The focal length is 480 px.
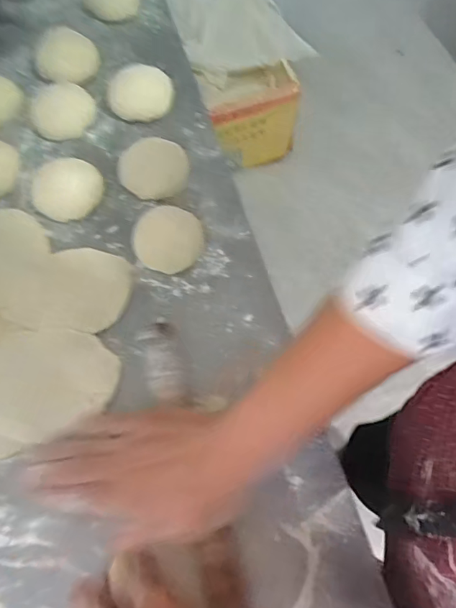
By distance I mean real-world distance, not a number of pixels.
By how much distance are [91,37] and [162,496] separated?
52.8 cm

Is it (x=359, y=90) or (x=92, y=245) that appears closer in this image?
(x=92, y=245)

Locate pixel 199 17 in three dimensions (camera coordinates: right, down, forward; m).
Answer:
(-0.078, -0.785, 1.323)

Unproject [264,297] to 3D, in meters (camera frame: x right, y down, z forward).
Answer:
(0.035, -0.007, 0.459)

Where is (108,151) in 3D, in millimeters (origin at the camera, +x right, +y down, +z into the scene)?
(-128, -164, 517)

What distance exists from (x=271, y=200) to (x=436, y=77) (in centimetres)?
74.1

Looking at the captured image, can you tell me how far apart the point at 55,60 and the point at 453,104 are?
1.466 metres

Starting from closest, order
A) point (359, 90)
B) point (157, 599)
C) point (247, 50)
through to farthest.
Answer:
point (157, 599) < point (247, 50) < point (359, 90)

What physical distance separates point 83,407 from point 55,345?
6.1cm

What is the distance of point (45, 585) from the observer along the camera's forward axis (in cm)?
35.5

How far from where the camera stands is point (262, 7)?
1378 mm

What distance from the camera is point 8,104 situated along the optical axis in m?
0.528

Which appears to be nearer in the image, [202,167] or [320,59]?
[202,167]

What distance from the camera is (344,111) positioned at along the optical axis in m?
1.520

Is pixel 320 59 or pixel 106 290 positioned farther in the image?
pixel 320 59

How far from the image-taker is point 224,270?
0.466 metres

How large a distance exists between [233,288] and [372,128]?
4.270 feet

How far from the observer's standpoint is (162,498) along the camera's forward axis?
32.5cm

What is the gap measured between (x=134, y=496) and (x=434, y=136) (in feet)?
5.208

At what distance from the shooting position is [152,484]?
33.0 centimetres

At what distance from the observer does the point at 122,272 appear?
1.501 ft

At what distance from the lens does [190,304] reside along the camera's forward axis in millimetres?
451

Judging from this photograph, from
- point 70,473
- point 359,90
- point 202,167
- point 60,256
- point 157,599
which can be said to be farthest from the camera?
point 359,90
